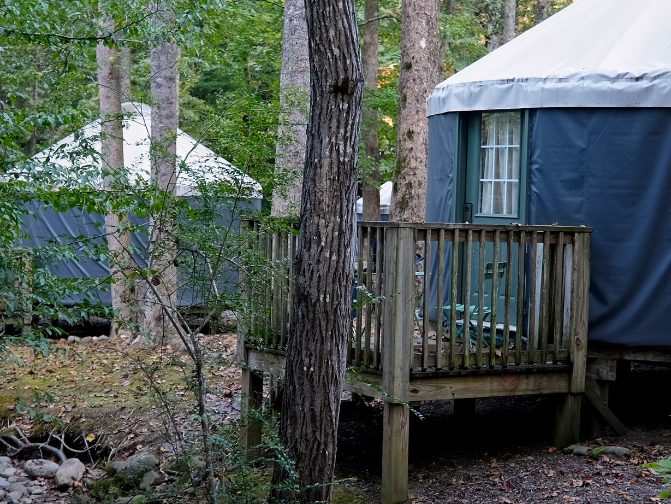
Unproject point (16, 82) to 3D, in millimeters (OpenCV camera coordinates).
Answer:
(-2406, -1271, 7748)

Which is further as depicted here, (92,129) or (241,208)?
(92,129)

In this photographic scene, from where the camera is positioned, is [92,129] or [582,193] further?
[92,129]

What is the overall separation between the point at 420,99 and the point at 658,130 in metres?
3.94

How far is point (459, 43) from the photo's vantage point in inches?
796

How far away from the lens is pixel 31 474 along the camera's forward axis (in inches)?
318

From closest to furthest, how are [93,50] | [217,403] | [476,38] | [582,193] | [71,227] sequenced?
[93,50] → [582,193] → [217,403] → [71,227] → [476,38]

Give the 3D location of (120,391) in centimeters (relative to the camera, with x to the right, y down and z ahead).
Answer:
(-183, 119, 875)

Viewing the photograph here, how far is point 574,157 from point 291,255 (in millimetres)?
2063

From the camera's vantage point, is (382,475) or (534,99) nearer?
(382,475)

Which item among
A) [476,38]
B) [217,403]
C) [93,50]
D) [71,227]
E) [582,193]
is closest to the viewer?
[93,50]

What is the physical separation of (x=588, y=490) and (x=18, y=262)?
3250mm

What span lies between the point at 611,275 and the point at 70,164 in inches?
140

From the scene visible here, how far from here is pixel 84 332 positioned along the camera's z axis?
13307 millimetres

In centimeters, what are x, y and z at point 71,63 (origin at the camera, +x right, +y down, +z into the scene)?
(-134, -95, 521)

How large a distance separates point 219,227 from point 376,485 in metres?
2.32

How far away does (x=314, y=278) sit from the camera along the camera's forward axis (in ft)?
14.9

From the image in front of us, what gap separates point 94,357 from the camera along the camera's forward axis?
34.3ft

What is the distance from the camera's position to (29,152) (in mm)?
6190

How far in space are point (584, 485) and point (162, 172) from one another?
4.50 metres

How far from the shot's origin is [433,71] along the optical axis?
35.1 ft

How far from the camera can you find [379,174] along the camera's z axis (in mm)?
16277

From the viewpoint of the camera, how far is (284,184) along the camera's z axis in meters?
5.76
